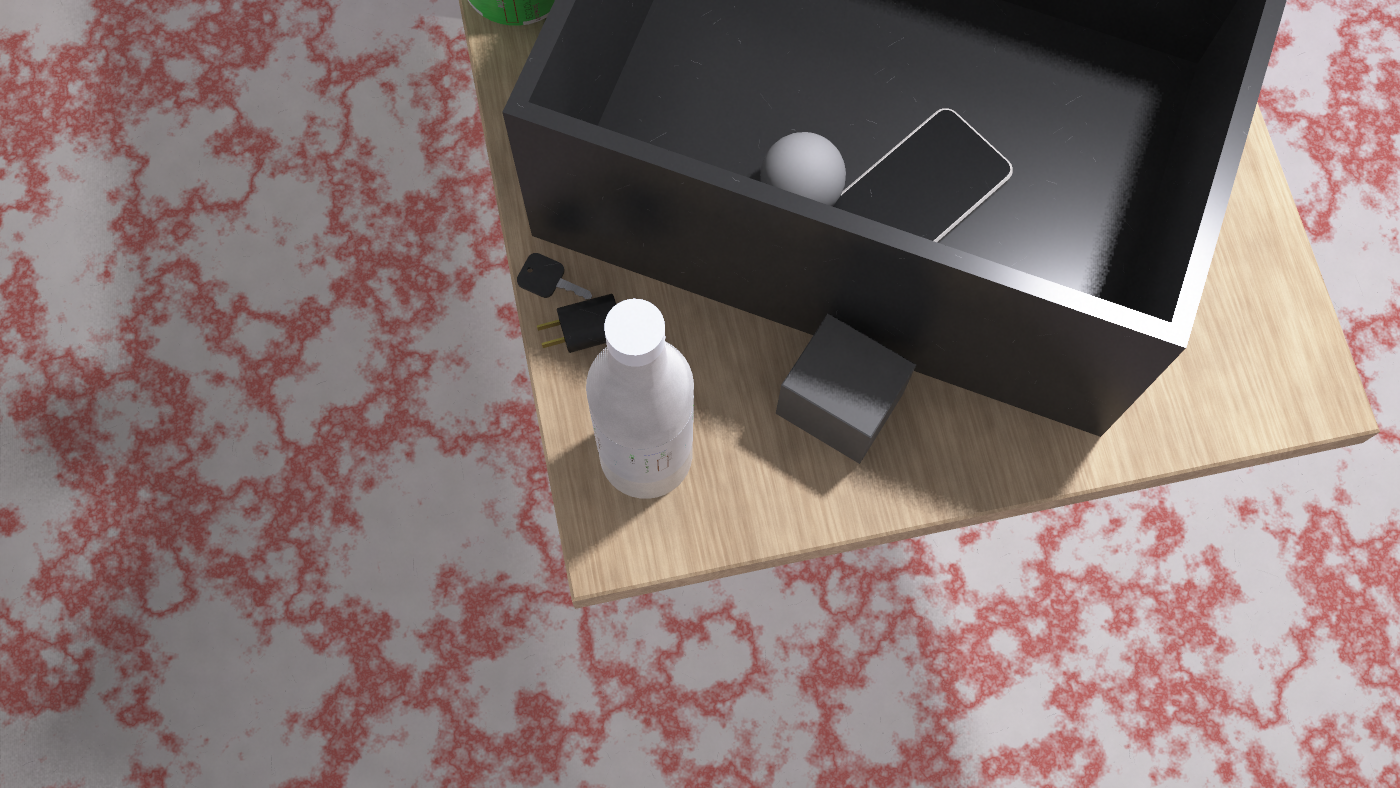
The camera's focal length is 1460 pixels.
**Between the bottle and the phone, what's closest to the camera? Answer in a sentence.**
The bottle is in front.

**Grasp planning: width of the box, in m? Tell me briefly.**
roughly 0.065 m

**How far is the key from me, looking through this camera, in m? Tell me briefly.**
Close to 0.979 m.

